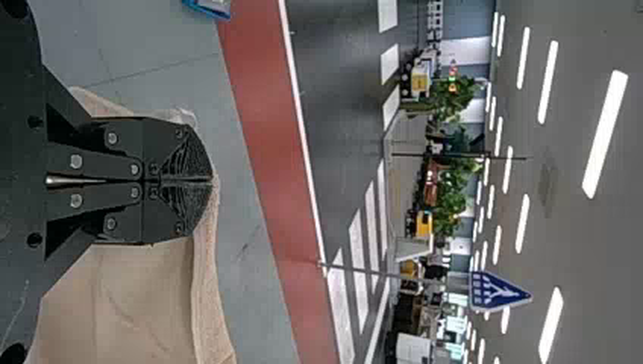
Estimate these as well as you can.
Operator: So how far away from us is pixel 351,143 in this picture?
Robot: 4.54m
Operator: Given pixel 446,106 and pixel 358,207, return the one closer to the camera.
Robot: pixel 358,207
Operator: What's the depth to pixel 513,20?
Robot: 8.54m
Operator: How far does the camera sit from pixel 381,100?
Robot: 6.21m
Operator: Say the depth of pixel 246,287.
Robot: 2.32m
